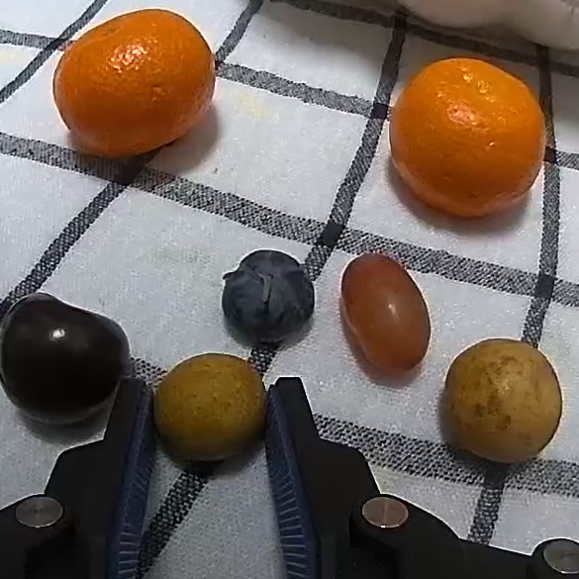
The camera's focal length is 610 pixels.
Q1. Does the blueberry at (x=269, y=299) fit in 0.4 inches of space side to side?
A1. no

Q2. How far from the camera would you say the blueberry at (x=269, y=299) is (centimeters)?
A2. 13.3 centimeters

